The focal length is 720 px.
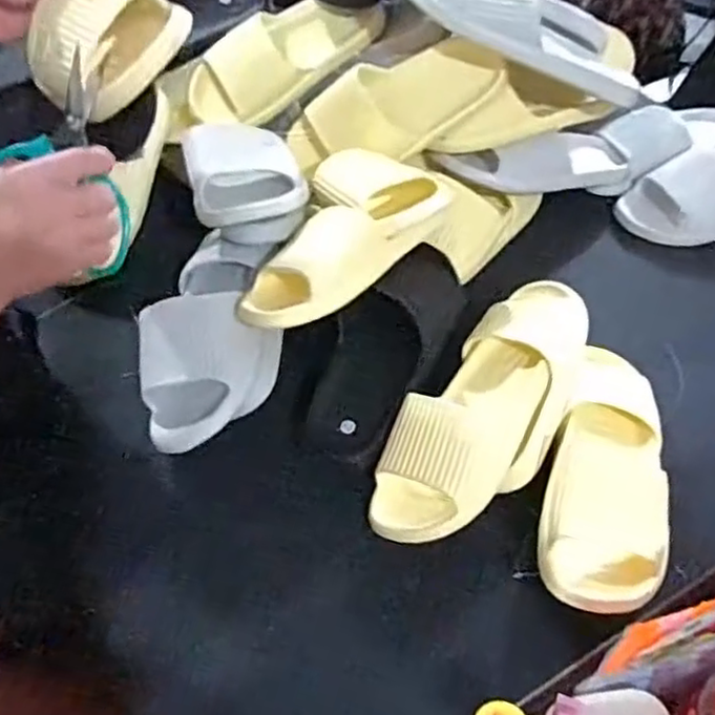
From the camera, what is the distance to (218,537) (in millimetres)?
680

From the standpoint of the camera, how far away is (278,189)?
0.719 m

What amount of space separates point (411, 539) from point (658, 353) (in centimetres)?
38.0

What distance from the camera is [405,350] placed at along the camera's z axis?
694 mm

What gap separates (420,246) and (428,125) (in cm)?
16.3

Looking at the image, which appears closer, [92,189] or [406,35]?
[92,189]

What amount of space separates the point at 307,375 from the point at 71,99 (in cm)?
30.7

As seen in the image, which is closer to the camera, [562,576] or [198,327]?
[562,576]

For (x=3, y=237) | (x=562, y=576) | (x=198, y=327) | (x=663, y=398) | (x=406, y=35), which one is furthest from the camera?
(x=406, y=35)

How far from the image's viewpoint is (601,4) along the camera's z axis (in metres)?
1.336

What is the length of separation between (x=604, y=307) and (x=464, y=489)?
0.363 meters

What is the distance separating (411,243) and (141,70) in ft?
0.960

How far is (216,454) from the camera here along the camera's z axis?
0.701m

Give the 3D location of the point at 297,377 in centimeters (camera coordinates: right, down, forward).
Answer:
(-5.9, 2.1, 70.5)

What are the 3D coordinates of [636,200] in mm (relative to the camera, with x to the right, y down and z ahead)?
(355, -198, 927)

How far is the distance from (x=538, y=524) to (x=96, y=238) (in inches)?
16.75

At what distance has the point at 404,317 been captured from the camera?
0.703 meters

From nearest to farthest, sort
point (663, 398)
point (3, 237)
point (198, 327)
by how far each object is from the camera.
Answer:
point (3, 237) < point (198, 327) < point (663, 398)

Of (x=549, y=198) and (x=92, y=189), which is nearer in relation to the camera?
(x=92, y=189)

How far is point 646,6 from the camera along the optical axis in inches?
53.35

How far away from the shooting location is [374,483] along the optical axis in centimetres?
65.5

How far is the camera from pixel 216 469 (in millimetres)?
696

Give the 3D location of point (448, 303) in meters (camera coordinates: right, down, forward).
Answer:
(0.098, -0.055, 0.776)
